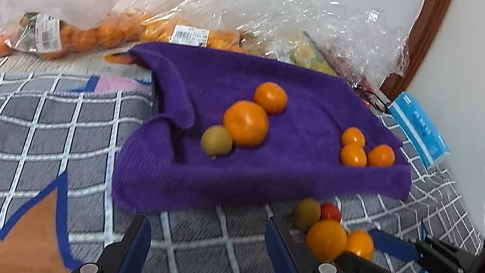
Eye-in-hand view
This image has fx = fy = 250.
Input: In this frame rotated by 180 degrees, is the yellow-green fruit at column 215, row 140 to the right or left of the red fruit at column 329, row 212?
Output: right
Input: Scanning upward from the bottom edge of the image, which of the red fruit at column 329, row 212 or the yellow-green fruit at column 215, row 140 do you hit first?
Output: the red fruit
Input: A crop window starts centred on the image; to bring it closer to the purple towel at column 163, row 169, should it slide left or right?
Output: left
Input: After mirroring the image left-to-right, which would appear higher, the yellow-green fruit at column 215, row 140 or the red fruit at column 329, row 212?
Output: the yellow-green fruit
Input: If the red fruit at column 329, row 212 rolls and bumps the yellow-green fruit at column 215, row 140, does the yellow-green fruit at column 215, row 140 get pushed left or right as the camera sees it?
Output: left
